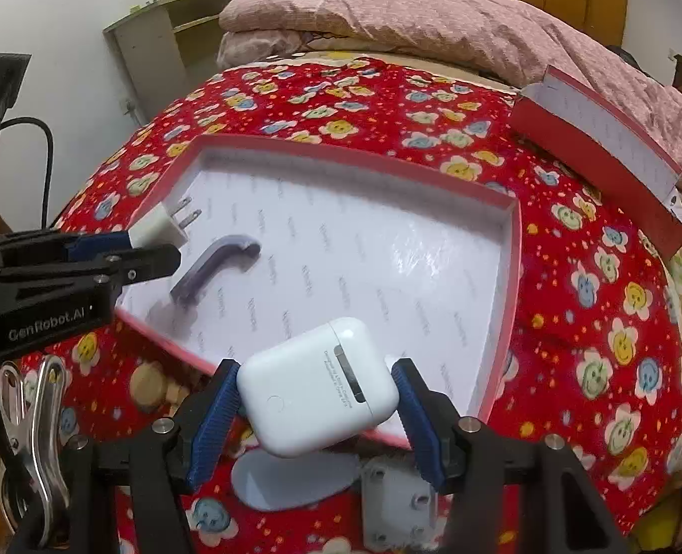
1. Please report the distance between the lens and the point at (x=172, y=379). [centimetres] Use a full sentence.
The estimated depth of the point at (x=172, y=379) from the camera is 18.3 centimeters.
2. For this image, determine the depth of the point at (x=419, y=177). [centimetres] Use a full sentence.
Measured from the camera, the point at (x=419, y=177) is 21.2 centimeters away.
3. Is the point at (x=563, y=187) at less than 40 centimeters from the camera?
yes
